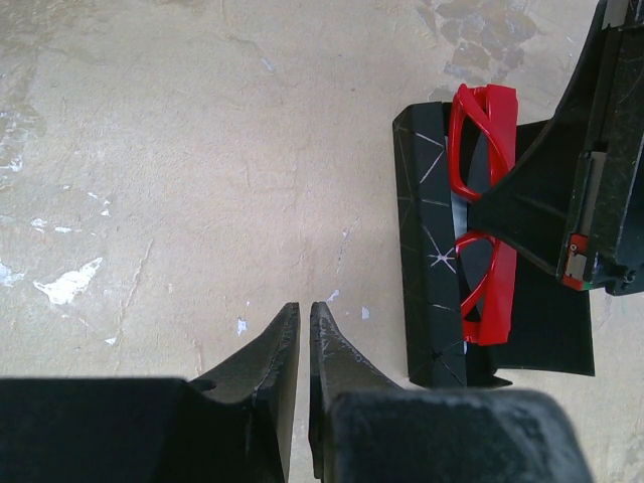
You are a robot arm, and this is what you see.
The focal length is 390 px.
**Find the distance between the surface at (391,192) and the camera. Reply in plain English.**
About 242 mm from the camera.

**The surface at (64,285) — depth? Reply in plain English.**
I'd say 191 mm.

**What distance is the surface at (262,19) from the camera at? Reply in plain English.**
Depth: 230 mm.

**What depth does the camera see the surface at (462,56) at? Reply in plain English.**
Close to 266 mm.

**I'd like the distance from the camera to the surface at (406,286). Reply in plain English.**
Its depth is about 229 mm.

